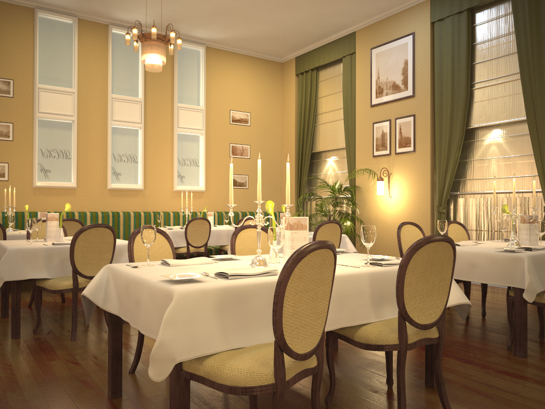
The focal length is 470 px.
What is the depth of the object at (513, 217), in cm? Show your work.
Edge pixels: (509, 205), (512, 245)
Real span: about 37.4 cm
Span in pixels = sqrt((512 - 509)^2 + (245 - 205)^2) = 40 px
Depth = focal length * real span / span in pixels = 470 * 37.4 / 40 = 439.4 cm
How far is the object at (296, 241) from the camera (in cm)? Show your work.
Edge pixels: (307, 217), (284, 262)
Real span: about 30.2 cm
Span in pixels = sqrt((307 - 284)^2 + (262 - 217)^2) = 51 px
Depth = focal length * real span / span in pixels = 470 * 30.2 / 51 = 278.3 cm
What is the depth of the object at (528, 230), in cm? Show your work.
Edge pixels: (527, 215), (528, 245)
Real span: about 27.7 cm
Span in pixels = sqrt((528 - 527)^2 + (245 - 215)^2) = 30 px
Depth = focal length * real span / span in pixels = 470 * 27.7 / 30 = 434.0 cm
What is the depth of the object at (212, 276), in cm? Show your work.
Edge pixels: (201, 273), (221, 278)
Real span: about 9.9 cm
Span in pixels = sqrt((221 - 201)^2 + (278 - 273)^2) = 21 px
Depth = focal length * real span / span in pixels = 470 * 9.9 / 21 = 221.6 cm
